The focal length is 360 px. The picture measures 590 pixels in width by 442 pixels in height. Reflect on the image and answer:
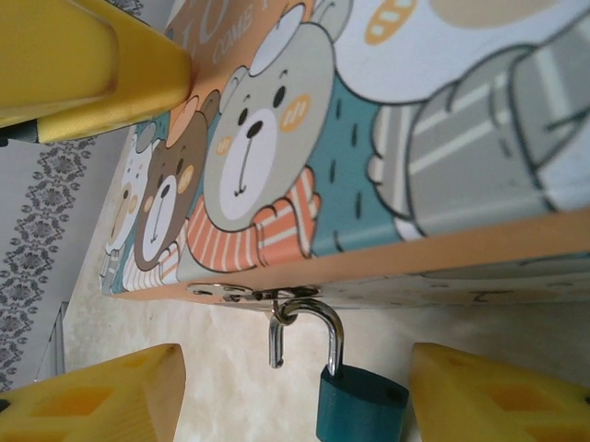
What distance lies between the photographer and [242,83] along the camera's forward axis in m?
0.085

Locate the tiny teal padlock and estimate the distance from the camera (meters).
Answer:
(361, 405), 0.095 meters

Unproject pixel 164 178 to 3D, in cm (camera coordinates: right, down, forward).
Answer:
(-4.1, -1.5, 11.3)

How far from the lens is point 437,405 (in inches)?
3.06

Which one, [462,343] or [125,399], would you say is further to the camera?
[462,343]

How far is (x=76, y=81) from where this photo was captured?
7.3 cm

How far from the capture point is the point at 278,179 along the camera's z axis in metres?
0.061

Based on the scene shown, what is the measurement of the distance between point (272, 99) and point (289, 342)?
0.115m

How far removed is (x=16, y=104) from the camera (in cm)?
6.9

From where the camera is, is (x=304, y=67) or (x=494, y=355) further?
(x=494, y=355)

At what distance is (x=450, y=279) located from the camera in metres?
0.065

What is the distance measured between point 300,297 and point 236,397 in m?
0.108

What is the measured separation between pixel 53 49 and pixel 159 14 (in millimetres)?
689

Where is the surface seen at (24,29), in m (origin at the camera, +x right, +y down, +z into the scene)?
(-0.050, -0.036, 0.066)

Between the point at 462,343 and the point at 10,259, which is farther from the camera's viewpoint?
the point at 10,259

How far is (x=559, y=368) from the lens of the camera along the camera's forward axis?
0.274ft

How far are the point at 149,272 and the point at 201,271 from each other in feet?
0.105

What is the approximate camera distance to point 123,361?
3.14 inches
